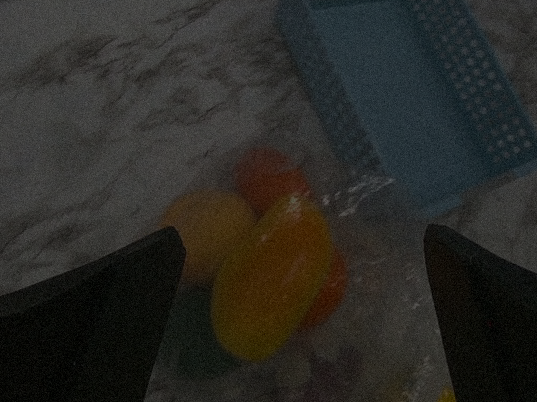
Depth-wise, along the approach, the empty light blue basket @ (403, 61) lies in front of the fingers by 14.9 inches.
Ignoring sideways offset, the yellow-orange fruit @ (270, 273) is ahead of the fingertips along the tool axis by 1.9 inches.
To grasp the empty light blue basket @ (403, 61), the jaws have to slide right.
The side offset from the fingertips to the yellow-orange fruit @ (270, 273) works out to 1.0 inches left.
